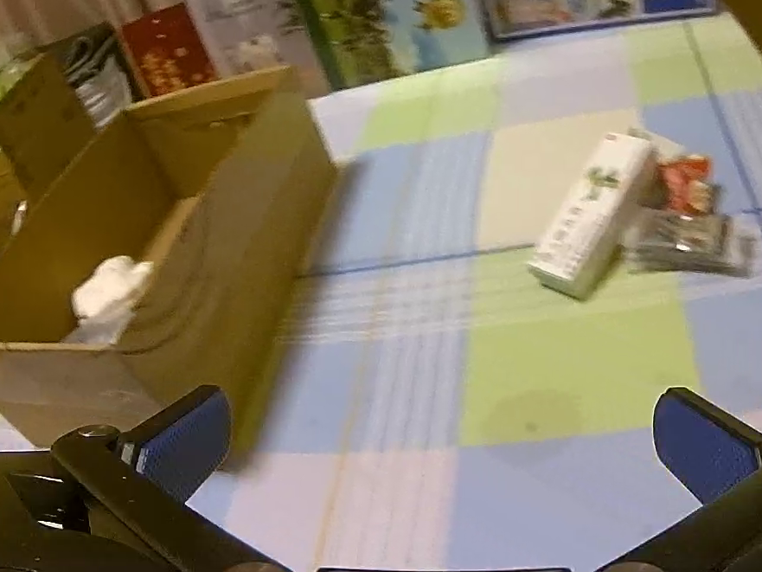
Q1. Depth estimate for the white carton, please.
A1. 44.0 cm

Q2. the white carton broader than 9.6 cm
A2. no

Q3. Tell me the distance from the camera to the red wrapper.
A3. 45.6 cm

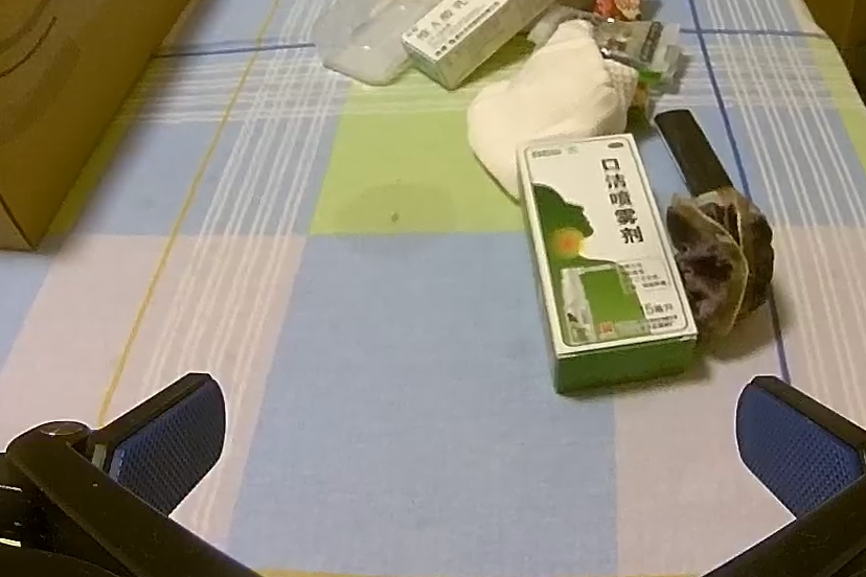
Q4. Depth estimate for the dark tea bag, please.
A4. 29.7 cm

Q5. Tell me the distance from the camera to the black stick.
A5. 40.3 cm

